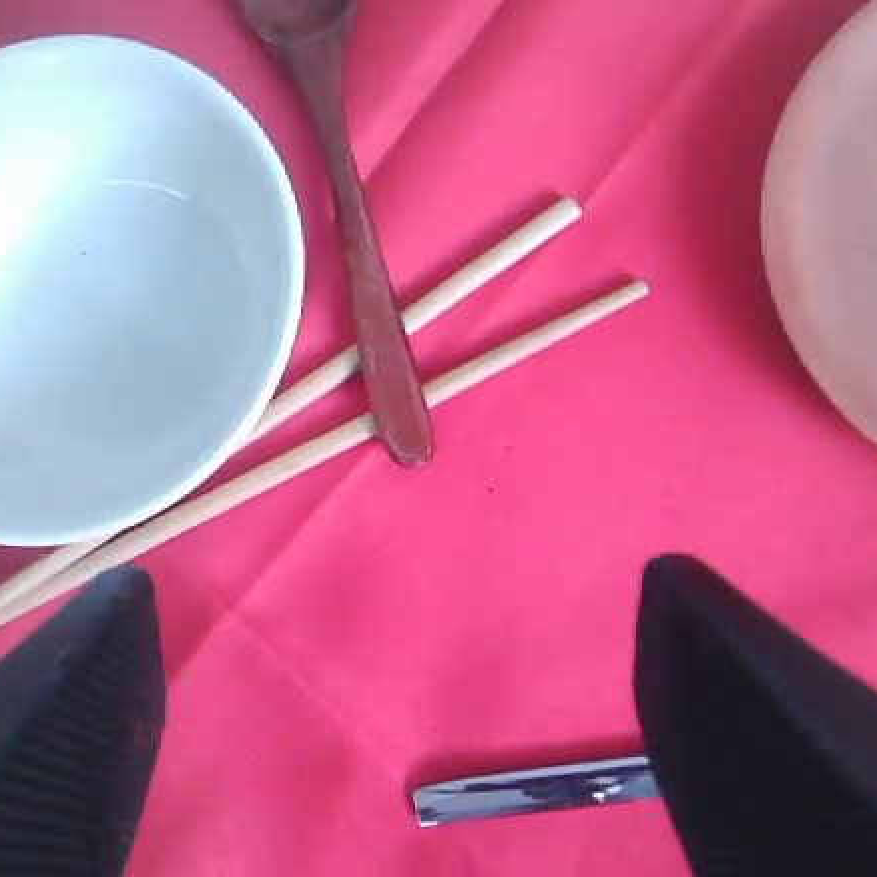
The cloth seen at (385, 628) sits 6.0 inches from the gripper's fingertips.
